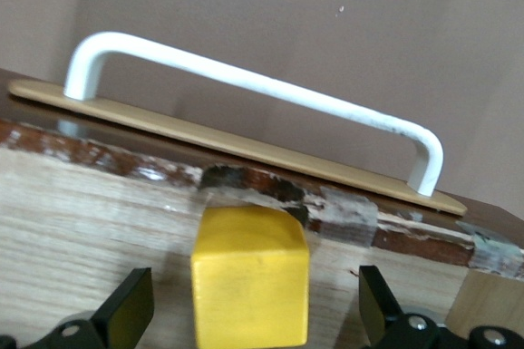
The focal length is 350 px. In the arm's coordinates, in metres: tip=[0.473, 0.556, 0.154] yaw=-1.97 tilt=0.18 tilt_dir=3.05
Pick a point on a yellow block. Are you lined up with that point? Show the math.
Yellow block: at (250, 257)
Going straight down, the gripper lands at: (256, 273)
Error right in the picture ≈ -0.001 m
Error up in the picture ≈ 0.019 m
Picture right, in the arm's axes = (cos(yaw), sin(yaw)) = (cos(-1.97), sin(-1.97)) = (-0.389, -0.921)
Picture up, in the arm's axes = (-sin(yaw), cos(yaw)) = (0.921, -0.389)
Move = error right × picture right + error up × picture up = -0.001 × (-0.389, -0.921) + 0.019 × (0.921, -0.389) = (0.018, -0.006) m
Target = tip + move = (0.473, 0.556) + (0.018, -0.006) = (0.491, 0.550) m
Length of the move = √(0.018² + (-0.006)²) = 0.019 m
Lined up (within 0.02 m)? 0.019 < 0.02, so yes
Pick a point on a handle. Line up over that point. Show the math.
Handle: at (91, 53)
Going straight down, the gripper lands at: (256, 273)
Error right in the picture ≈ -0.062 m
Error up in the picture ≈ 0.100 m
Picture right, in the arm's axes = (cos(yaw), sin(yaw)) = (cos(-1.97), sin(-1.97)) = (-0.389, -0.921)
Picture up, in the arm's axes = (-sin(yaw), cos(yaw)) = (0.921, -0.389)
Move = error right × picture right + error up × picture up = -0.062 × (-0.389, -0.921) + 0.100 × (0.921, -0.389) = (0.116, 0.018) m
Target = tip + move = (0.473, 0.556) + (0.116, 0.018) = (0.589, 0.574) m
Length of the move = √(0.116² + 0.018²) = 0.117 m
Lined up before the move (within 0.02 m)? 0.117 ≥ 0.02, so no
